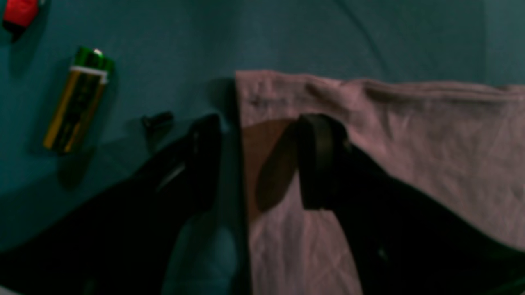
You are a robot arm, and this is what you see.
Input: Longest side of the gold-and-green battery at 78,100 — how long (metres)? Roughly is fine. Number only.
Output: 0.05
Input: What's the depth of the small black screw at 158,120 in this frame (metres)? Roughly is fine. Number only.
Output: 0.11
